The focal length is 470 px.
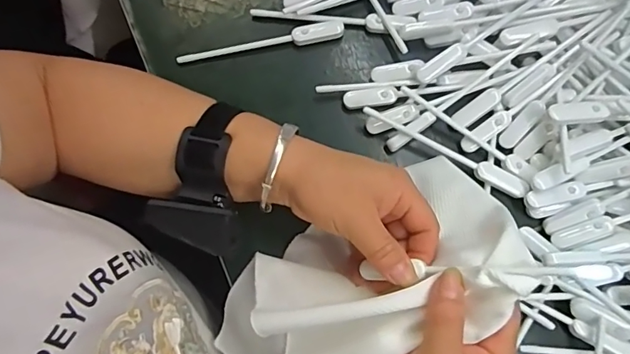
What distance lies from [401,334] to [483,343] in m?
0.049

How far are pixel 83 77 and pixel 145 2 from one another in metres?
0.154

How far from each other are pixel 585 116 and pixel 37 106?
39.3 cm

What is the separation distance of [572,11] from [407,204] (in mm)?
215

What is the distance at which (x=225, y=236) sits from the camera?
12.60 inches

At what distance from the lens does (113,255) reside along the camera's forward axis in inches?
11.44

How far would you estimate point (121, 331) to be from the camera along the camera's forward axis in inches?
10.81

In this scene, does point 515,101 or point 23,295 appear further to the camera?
point 515,101

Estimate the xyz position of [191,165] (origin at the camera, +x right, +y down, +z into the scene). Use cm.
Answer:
(-8.4, -0.8, 32.2)

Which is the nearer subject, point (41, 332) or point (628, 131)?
point (41, 332)

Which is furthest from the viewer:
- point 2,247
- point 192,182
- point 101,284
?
point 192,182

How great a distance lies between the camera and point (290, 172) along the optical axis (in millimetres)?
309

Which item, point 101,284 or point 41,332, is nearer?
point 41,332

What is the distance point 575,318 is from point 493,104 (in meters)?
0.173

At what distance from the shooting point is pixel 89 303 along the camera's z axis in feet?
0.868

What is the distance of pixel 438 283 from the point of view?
28.7 cm

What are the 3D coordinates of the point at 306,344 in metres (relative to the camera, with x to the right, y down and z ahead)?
(-0.006, 0.116, 0.327)

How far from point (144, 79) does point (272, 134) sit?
109mm

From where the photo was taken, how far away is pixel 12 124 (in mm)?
317

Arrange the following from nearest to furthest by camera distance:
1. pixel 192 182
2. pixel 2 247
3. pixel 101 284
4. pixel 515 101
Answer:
pixel 2 247 → pixel 101 284 → pixel 192 182 → pixel 515 101

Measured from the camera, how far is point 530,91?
376mm

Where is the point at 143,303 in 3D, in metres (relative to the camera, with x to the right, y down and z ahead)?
(-0.107, 0.079, 0.294)

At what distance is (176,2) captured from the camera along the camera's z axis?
46.1 cm
